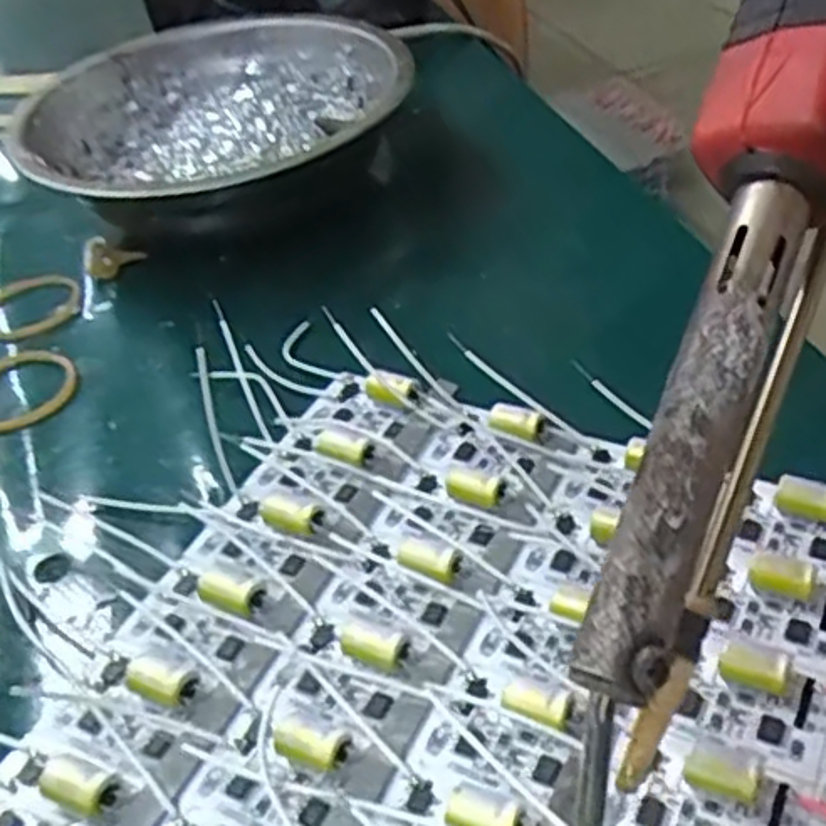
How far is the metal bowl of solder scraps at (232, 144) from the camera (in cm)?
33.4
